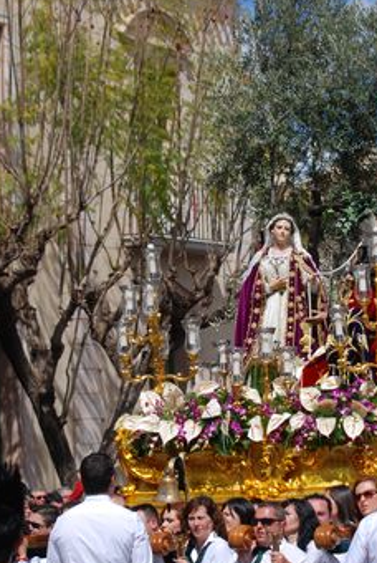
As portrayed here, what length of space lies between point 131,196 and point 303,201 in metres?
2.90

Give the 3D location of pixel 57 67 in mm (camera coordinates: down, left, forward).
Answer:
(-2690, 1649, 19246)

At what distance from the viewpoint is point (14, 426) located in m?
21.6

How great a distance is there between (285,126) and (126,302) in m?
8.36

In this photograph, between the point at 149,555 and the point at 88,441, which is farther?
the point at 88,441

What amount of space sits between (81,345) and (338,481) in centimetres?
961

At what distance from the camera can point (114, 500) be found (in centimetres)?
835

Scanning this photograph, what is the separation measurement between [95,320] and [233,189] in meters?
3.41

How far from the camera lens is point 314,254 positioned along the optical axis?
71.1ft

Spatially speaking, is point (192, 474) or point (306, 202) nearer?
point (192, 474)

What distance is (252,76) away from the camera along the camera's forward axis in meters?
21.8

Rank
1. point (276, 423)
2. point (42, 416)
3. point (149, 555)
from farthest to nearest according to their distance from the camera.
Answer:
point (42, 416)
point (276, 423)
point (149, 555)

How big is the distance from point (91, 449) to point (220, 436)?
1046 cm

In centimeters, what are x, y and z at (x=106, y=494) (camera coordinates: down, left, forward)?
(111, 43, 794)

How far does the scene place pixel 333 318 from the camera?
1276cm

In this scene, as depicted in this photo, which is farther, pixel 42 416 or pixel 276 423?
pixel 42 416

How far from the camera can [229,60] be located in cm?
2185

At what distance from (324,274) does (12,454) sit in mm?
7984

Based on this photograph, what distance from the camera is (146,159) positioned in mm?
20155

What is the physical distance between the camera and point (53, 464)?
20.8 metres

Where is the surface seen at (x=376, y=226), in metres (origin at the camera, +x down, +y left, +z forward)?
(-0.45, -1.51, 12.20)

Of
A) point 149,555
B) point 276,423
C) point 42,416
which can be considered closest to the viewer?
point 149,555

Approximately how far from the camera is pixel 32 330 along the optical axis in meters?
19.7
